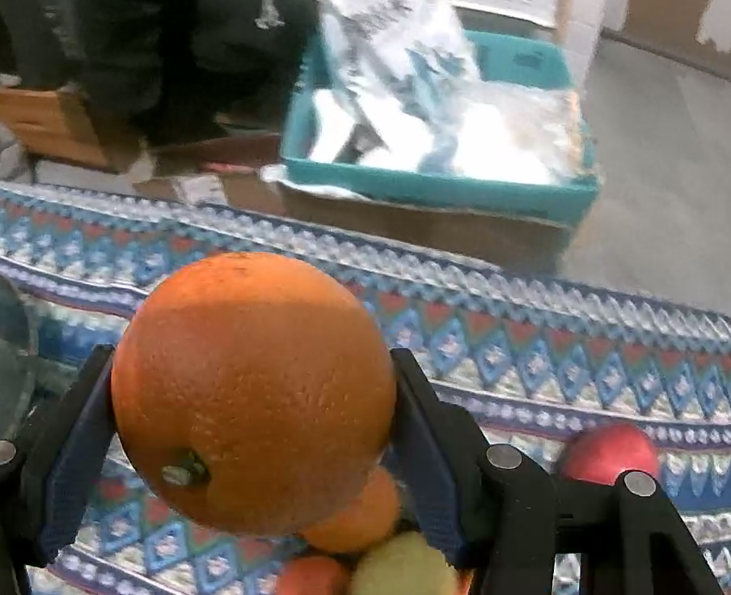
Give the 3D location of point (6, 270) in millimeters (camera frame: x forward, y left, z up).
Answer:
(402, 352, 17)

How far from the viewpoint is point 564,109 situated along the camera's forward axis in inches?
17.46

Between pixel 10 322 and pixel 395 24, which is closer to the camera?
pixel 10 322

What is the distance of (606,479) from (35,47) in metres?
0.835

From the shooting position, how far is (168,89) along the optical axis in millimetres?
613

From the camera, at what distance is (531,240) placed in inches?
21.95

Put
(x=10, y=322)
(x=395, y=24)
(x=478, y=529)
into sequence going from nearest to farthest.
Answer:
(x=478, y=529) → (x=10, y=322) → (x=395, y=24)

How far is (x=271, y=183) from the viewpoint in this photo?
54.0 cm

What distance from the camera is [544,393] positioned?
0.374m

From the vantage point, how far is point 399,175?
0.497 meters

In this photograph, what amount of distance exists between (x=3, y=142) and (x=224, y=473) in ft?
3.674

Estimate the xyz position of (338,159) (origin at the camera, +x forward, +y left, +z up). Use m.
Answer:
(0.556, 0.029, 0.156)

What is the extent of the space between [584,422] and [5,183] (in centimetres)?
61.3

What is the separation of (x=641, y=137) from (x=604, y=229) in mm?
366

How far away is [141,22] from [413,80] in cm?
33.8

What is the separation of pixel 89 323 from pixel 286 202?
26.7 cm

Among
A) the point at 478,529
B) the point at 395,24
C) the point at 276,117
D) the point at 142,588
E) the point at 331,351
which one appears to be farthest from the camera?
the point at 276,117

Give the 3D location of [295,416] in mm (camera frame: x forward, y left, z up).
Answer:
(84, 11, -21)

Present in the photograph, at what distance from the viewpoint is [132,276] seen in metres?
0.381

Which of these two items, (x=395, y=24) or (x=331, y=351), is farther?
(x=395, y=24)

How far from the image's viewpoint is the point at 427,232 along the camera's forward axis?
55.9cm

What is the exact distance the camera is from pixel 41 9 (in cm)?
49.1

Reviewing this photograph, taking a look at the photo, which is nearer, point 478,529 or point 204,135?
point 478,529
